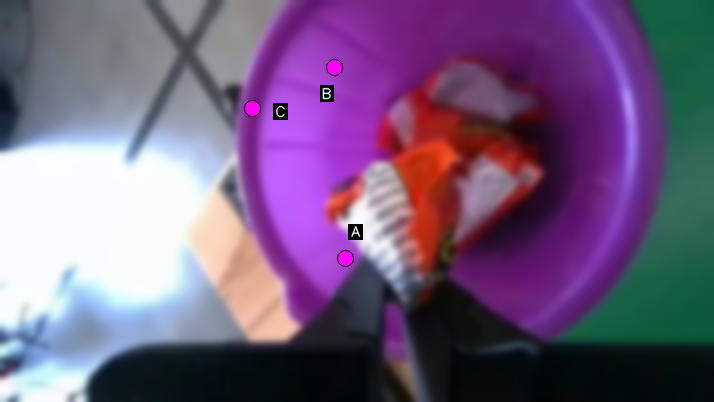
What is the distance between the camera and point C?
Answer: 6.8 inches
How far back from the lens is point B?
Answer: 7.6 inches
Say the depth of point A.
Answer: 7.9 inches
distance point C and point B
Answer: 2.0 inches
